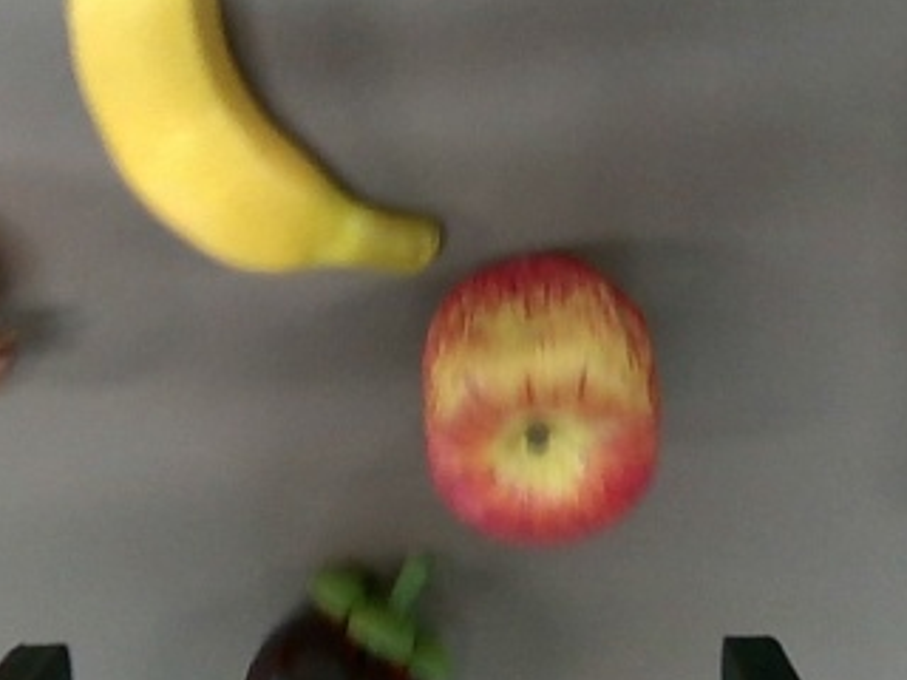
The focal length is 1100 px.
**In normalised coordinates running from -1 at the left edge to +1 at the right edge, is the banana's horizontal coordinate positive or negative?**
negative

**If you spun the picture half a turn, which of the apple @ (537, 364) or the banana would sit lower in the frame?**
the banana

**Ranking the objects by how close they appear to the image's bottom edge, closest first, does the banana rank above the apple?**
no

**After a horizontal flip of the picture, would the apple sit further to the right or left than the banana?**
left

